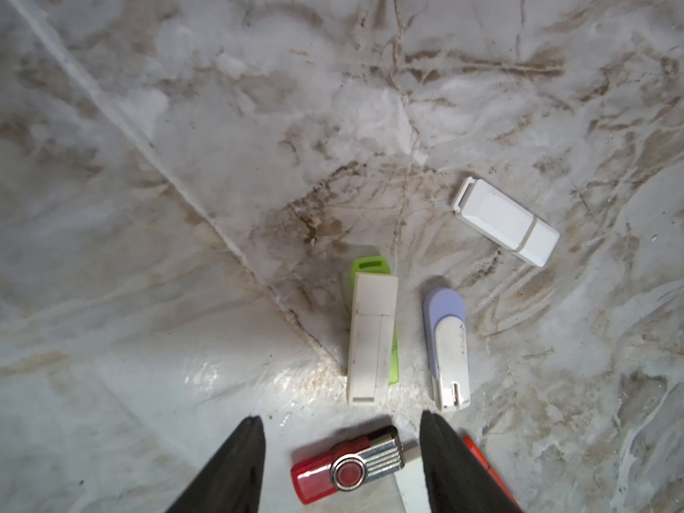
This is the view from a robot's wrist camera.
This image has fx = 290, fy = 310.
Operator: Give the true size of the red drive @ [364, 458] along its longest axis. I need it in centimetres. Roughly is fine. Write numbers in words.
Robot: five centimetres
